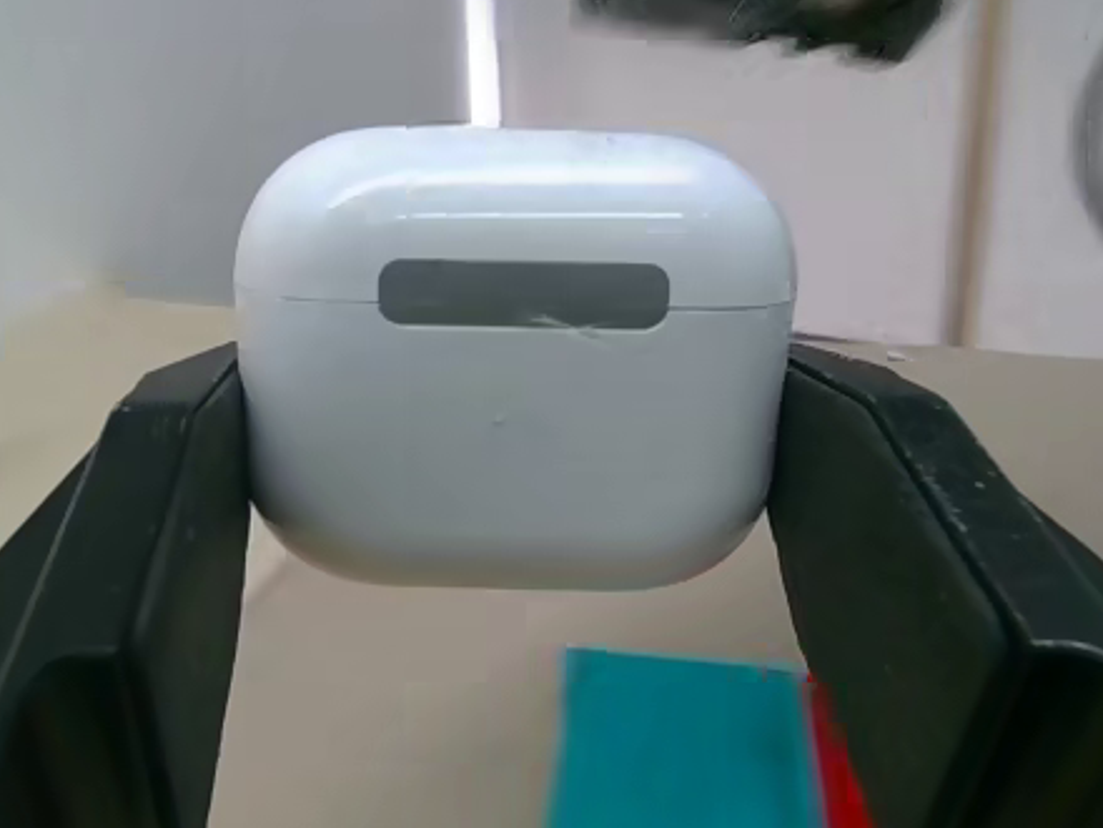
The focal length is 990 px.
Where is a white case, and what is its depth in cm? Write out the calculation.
Pixel: (515, 334)
Edge pixels: (242, 352), (783, 363)
Apparent span = sqrt((783 - 242)^2 + (363 - 352)^2) = 541 px
Physical span: about 4.7 cm
Depth = focal length * physical span / apparent span = 990 * 4.7 / 541 = 8.6 cm
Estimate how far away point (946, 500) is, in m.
0.066
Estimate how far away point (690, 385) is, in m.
0.085
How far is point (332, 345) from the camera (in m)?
0.085
